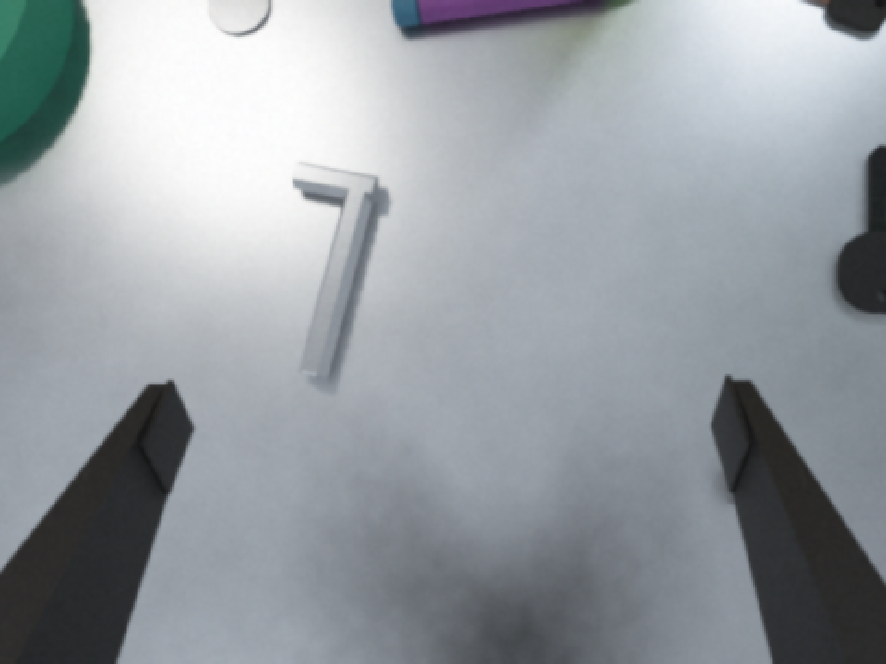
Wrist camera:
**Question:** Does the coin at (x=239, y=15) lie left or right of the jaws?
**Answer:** Confirmed: left.

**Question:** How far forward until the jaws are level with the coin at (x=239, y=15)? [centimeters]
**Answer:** 16.8 centimeters ahead.

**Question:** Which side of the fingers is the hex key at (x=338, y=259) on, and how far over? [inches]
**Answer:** Maybe 1.6 inches left.

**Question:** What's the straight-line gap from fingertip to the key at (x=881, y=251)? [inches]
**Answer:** Approximately 6.4 inches.

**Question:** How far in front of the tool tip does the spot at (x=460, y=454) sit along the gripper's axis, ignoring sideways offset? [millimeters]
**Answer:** 46 millimeters more.

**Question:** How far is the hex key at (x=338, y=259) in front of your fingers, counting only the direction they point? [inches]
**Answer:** About 3.6 inches along the axis.

